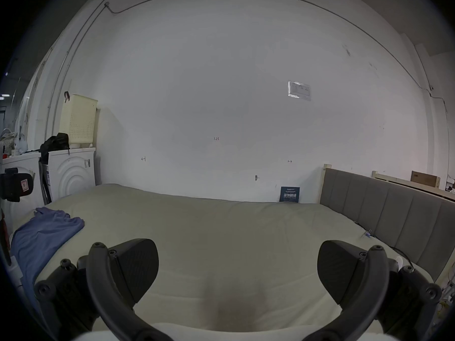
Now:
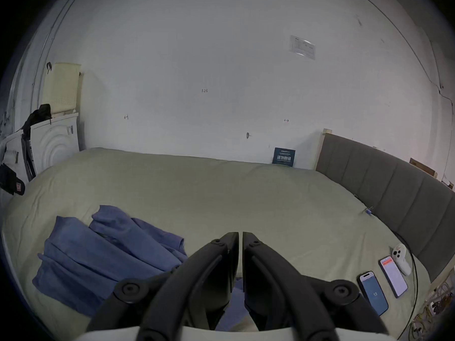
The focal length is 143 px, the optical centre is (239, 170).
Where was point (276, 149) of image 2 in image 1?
[282, 188]
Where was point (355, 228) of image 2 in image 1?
hidden
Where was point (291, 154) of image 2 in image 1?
[296, 191]
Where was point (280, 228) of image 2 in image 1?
[289, 257]
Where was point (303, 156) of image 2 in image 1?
[307, 192]
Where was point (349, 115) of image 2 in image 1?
[346, 146]
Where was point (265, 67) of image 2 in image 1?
[268, 114]
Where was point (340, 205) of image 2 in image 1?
[342, 232]
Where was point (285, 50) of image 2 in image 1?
[284, 95]
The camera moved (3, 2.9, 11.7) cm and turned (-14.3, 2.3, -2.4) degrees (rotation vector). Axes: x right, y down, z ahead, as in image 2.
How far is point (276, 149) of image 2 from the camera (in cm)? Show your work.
Same point in image 1: (282, 188)
Lens distortion: small
Without the rotation = (282, 188) rotated by (14.3, -2.3, 2.4) degrees = (276, 154)
Shift in y = 154 − 149 = 5 px, too small to triangulate
Depth by eye ≈ 106.3 cm
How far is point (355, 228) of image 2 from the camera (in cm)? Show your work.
Same point in image 1: hidden, so can't triangulate
Depth by eye ≈ 39.1 cm
